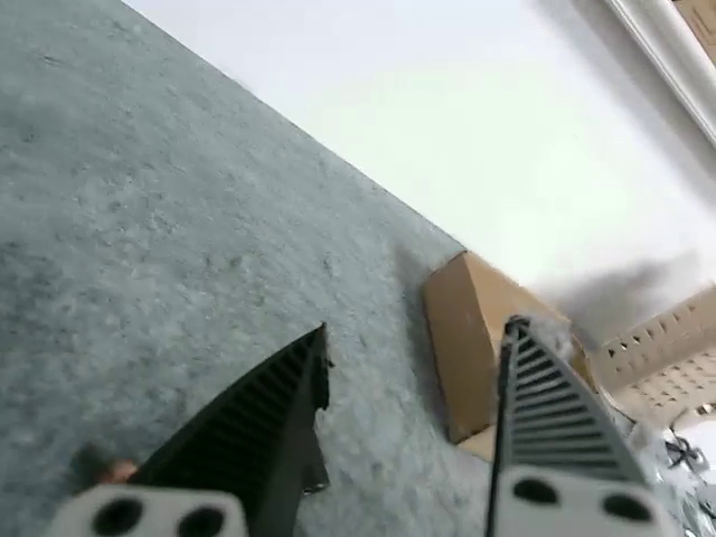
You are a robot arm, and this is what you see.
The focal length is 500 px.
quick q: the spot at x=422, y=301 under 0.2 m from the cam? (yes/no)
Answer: No.
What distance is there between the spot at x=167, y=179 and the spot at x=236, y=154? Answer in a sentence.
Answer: Measured point to point, the spot at x=167, y=179 and the spot at x=236, y=154 are 0.075 m apart.
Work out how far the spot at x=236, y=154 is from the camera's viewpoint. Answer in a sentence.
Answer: The camera sees the spot at x=236, y=154 at a depth of 0.358 m.
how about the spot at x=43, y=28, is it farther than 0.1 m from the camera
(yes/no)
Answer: Yes.
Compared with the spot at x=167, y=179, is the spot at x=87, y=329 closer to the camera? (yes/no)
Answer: Yes.
